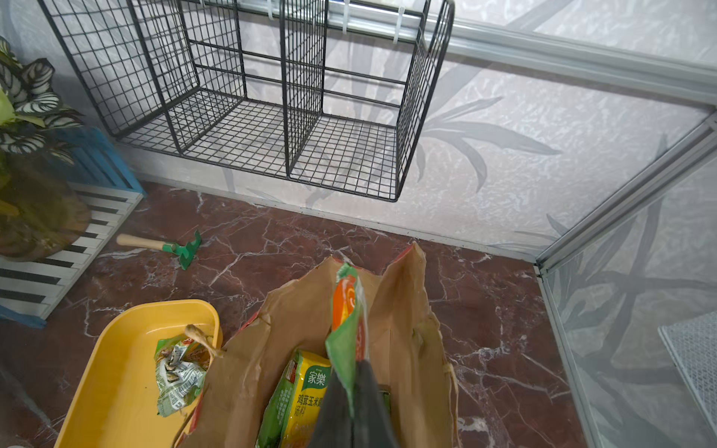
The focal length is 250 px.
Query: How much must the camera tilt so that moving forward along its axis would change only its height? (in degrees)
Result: 39°
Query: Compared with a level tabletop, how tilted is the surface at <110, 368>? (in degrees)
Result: 81°
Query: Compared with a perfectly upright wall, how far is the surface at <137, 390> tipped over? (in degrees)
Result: 89°
